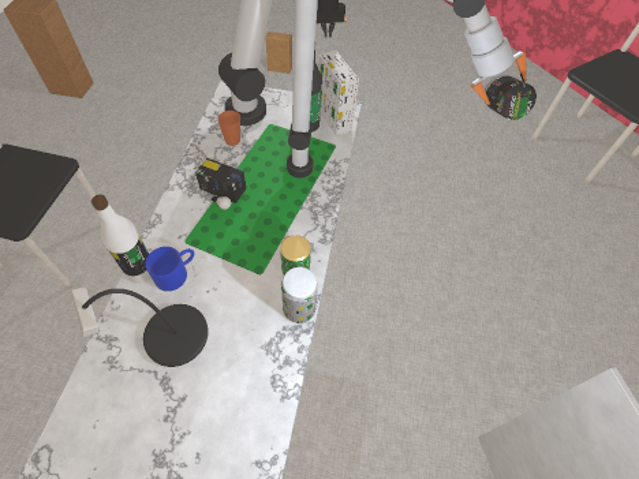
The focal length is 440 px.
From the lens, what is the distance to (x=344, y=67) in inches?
51.02

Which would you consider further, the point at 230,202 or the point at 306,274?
the point at 230,202

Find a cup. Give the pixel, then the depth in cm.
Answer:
(230, 131), 132.6 cm

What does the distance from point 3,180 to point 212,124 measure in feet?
3.46

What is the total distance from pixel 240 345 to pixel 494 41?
0.88 m

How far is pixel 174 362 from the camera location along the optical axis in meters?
0.99

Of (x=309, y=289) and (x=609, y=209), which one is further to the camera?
(x=609, y=209)

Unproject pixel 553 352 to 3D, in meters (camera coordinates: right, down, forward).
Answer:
(0.991, 0.481, 1.986)

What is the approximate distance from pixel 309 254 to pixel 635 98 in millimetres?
2046

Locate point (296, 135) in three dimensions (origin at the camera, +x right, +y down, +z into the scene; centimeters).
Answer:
(-6.4, -28.0, 118.2)

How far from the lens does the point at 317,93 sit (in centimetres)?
131.2

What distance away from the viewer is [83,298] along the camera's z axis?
2.571 ft

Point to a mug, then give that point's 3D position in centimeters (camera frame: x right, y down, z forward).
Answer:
(164,265), at (-41.0, 6.8, 114.0)

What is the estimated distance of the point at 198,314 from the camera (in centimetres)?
105.8

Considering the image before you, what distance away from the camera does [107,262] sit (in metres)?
2.11

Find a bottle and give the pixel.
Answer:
[122,240]

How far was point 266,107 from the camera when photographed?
1492mm

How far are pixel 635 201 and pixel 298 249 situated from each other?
87.76 inches

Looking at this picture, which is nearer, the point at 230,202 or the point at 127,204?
the point at 230,202

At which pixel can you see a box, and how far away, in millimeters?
(221, 179), 1206 millimeters

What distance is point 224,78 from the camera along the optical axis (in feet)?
4.38
